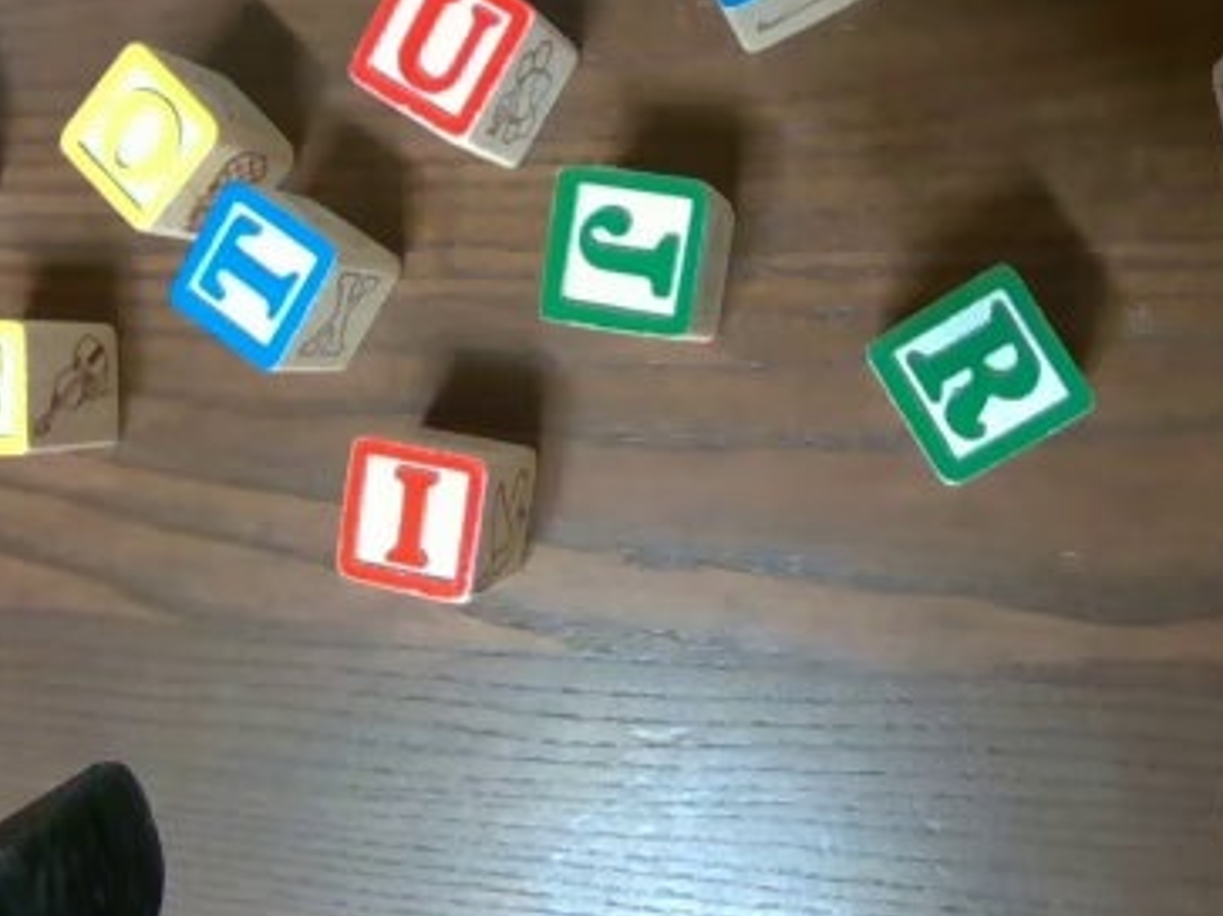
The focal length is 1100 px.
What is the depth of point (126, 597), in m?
0.272
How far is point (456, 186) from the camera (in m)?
0.246
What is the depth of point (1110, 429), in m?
0.217
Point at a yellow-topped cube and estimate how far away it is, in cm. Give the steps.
Position in the image: (15, 378)
Edge pixels: (16, 321), (16, 452)
Span in the image = 452 - 321 = 131 px
Actual span: about 2.9 cm
Distance = focal length * actual span / span in the image = 1100 * 2.9 / 131 = 24.4 cm
